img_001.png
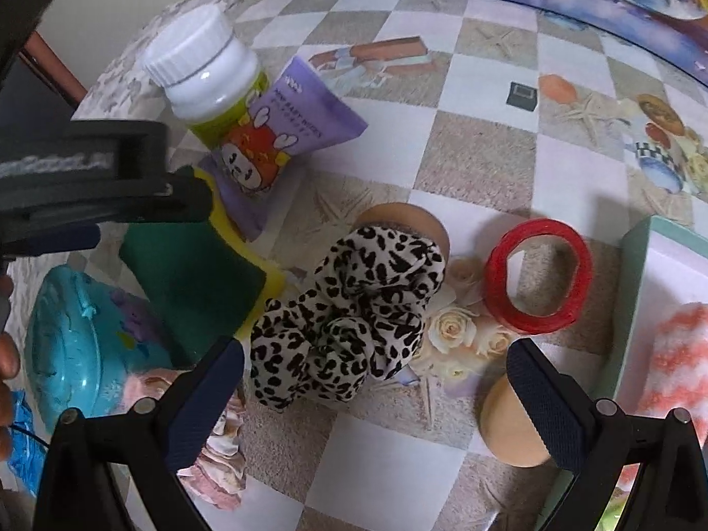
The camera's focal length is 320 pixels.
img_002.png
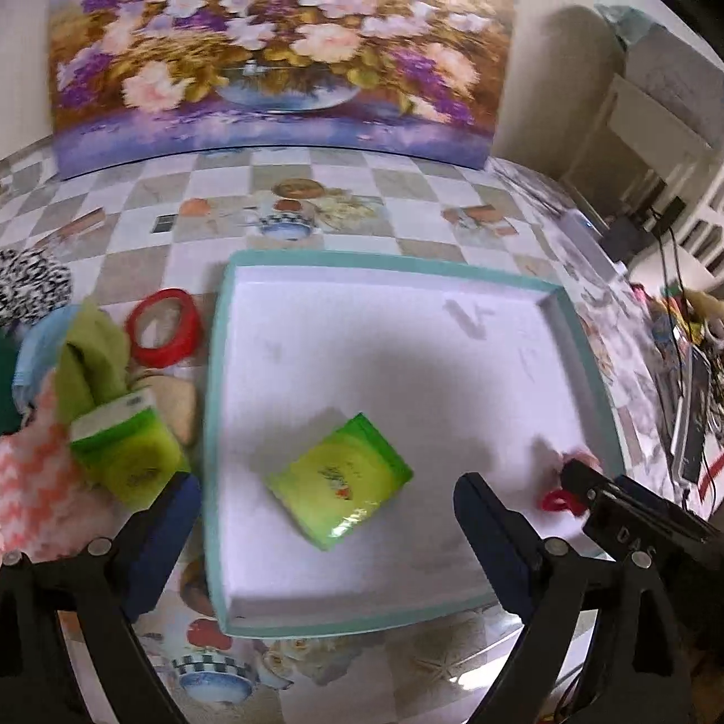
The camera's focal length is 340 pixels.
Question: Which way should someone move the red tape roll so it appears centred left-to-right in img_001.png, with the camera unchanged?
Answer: left

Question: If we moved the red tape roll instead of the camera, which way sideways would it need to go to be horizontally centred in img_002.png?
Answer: right

